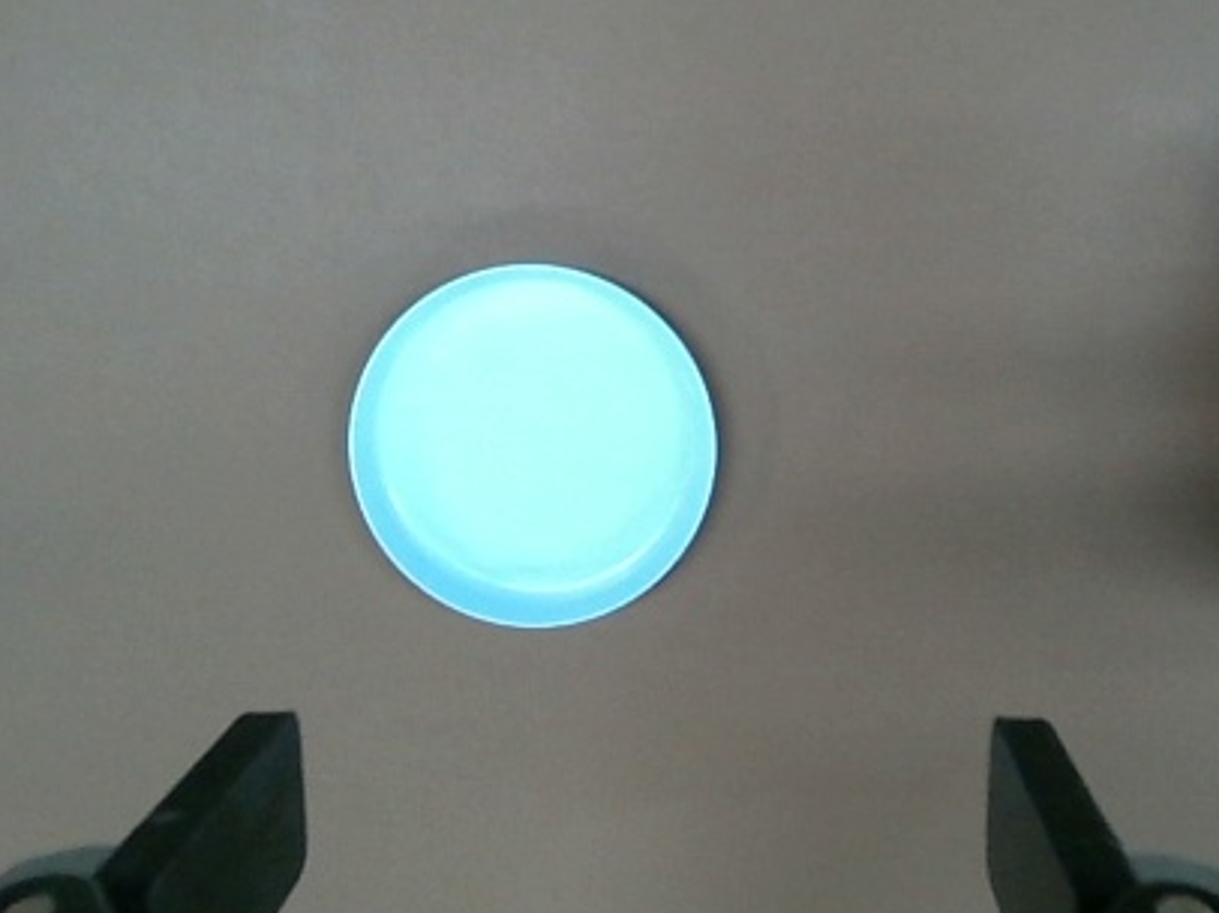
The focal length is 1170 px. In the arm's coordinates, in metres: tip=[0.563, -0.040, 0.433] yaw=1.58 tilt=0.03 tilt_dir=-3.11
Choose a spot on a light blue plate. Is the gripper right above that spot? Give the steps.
Light blue plate: at (532, 427)
Spot straight below the gripper: (700, 419)
Offset right in the image: about -0.087 m
Offset up in the image: about -0.003 m
Image right, in the arm's axes = (cos(yaw), sin(yaw)) = (cos(1.58), sin(1.58)) = (-0.009, 1.000)
Image up, in the arm's axes = (-sin(yaw), cos(yaw)) = (-1.000, -0.009)
Move = offset right * image right + offset up * image up = -0.087 * (-0.009, 1.000) + (-0.003) * (-1.000, -0.009) = (0.004, -0.087) m
Target = tip + move = (0.563, -0.040) + (0.004, -0.087) = (0.567, -0.127) m
Distance to move = sqrt(0.004^2 + (-0.087)^2) = 0.087 m
Lined up (within 0.02 m)? 0.087 >= 0.02, so no
